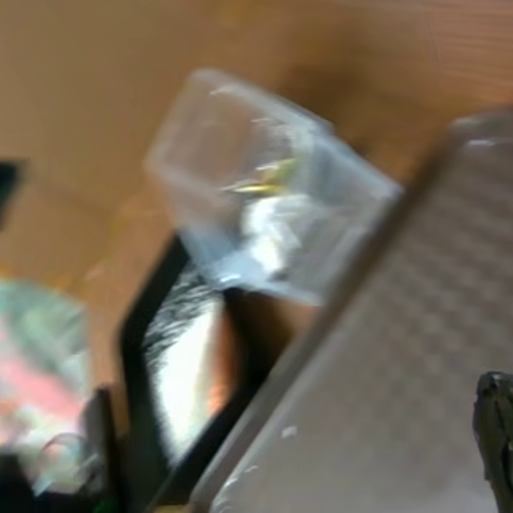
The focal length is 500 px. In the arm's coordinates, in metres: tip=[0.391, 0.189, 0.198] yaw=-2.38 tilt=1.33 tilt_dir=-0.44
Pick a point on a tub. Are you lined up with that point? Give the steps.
Tub: pixel (270, 194)
Spot straight below the gripper: right of the image
Gap right in the image ≈ -0.150 m
Gap up in the image ≈ 0.274 m
Image right, in the arm's axes = (cos(yaw), sin(yaw)) = (cos(-2.38), sin(-2.38)) = (-0.724, -0.690)
Image up, in the arm's axes = (-sin(yaw), cos(yaw)) = (0.690, -0.724)
Move = gap right × image right + gap up × image up = -0.150 × (-0.724, -0.690) + 0.274 × (0.690, -0.724) = (0.298, -0.095) m
New position = tip + move = (0.391, 0.189) + (0.298, -0.095) = (0.689, 0.094) m
Distance to move = √(0.298² + (-0.095)²) = 0.313 m
Lined up (within 0.02 m)? 0.313 ≥ 0.02, so no
